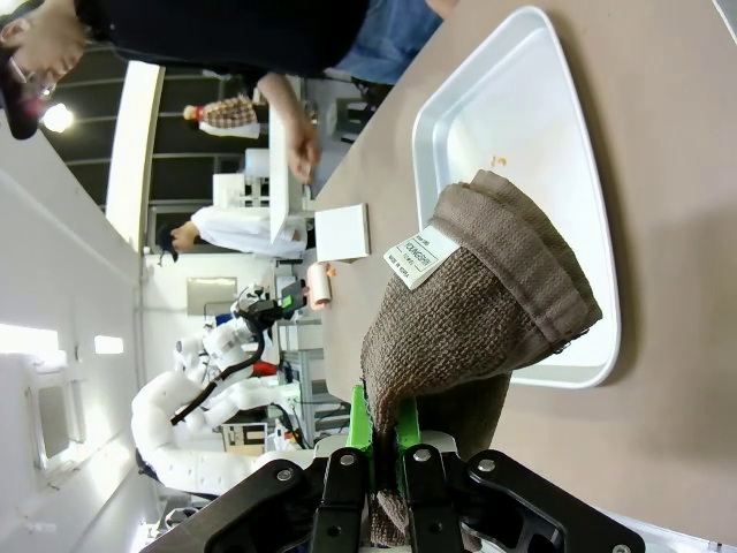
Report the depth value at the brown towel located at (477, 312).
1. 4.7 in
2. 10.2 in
1
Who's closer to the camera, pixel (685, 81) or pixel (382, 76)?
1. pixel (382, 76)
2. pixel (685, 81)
2
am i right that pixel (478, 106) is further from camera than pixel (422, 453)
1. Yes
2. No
1
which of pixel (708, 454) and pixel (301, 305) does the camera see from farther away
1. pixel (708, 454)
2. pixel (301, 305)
2
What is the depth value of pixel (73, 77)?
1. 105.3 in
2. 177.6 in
2
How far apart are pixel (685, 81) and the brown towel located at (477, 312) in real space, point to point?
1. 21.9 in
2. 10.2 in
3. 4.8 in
2
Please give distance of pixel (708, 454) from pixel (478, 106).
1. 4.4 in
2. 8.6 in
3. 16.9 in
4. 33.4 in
3
